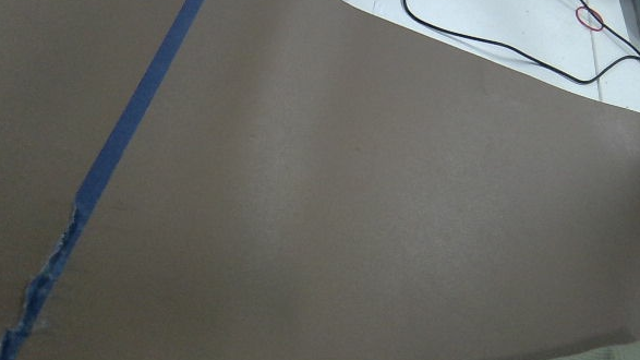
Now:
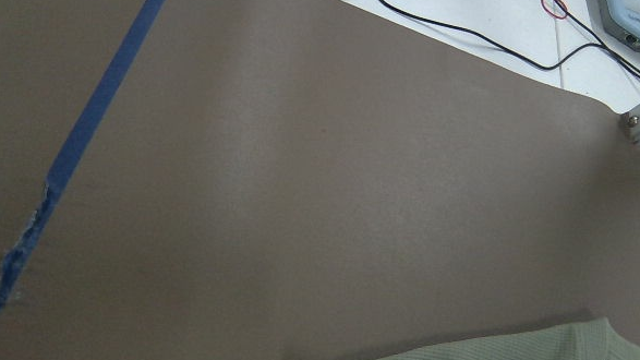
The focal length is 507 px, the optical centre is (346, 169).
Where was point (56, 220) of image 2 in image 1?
[83, 244]
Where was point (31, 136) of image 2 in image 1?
[59, 157]
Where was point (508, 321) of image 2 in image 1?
[558, 352]
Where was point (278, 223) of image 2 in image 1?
[311, 246]
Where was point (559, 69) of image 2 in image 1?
[597, 82]
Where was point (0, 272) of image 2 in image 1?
[25, 299]
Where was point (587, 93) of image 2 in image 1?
[627, 107]
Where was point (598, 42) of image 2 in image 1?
[636, 54]
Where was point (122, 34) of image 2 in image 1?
[152, 52]
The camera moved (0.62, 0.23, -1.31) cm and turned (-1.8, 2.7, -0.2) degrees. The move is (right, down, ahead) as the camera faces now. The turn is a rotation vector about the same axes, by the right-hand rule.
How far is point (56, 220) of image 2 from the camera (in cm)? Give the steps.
Match in image 1: (83, 244)
Lens distortion: small
Corrected for the turn = (83, 244) rotated by (1.8, -2.7, 0.2) degrees = (53, 229)
Disparity in y = 229 − 220 = 9 px, too small to triangulate
Depth ≈ 23.0 cm
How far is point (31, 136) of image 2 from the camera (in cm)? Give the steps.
Match in image 1: (59, 157)
Lens distortion: small
Corrected for the turn = (59, 157) rotated by (1.8, -2.7, 0.2) degrees = (26, 139)
Disparity in x = 26 − 31 = -5 px, too small to triangulate
Depth ≈ 24.4 cm
